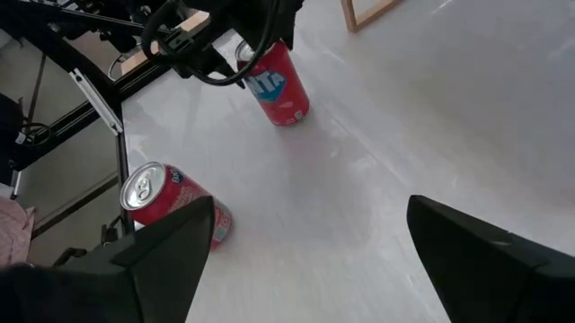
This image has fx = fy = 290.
Looking at this frame, should the TCP go left to align with the can near 158,188? Return a boolean.
=> true
How far forward of the tool tip is the can near 158,188, along the tool axis (meters)?
=> 0.155 m
